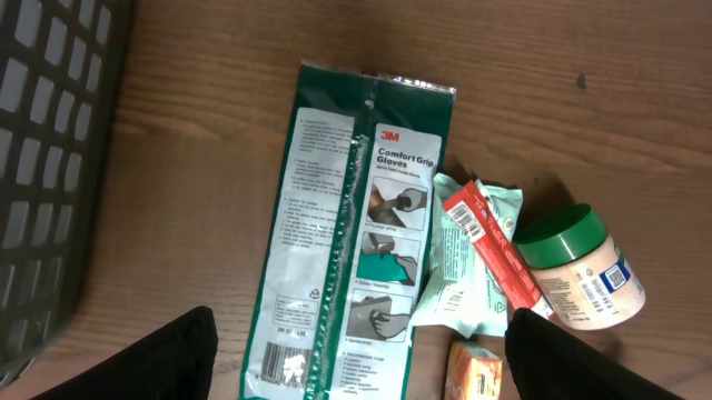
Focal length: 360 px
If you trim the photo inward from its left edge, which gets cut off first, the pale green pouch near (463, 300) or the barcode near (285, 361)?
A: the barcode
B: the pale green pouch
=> A
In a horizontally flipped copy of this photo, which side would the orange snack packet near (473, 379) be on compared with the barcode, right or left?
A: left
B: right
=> A
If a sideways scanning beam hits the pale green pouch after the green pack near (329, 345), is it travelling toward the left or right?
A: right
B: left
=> A
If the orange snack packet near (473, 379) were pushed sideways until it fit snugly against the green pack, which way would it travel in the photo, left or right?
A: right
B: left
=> B
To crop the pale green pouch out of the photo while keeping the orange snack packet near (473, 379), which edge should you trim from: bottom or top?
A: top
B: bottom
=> A
